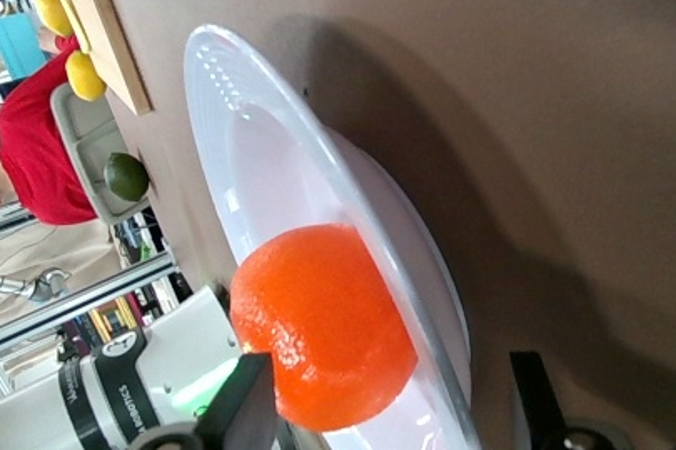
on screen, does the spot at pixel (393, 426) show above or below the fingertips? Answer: Below.
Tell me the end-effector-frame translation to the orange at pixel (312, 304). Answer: 2.5 centimetres left, 0.9 centimetres up, 3.0 centimetres forward.
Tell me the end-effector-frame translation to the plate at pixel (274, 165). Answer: 5.6 centimetres left, 3.7 centimetres up, 11.8 centimetres forward.
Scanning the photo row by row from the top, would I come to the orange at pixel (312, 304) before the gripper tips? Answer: Yes.
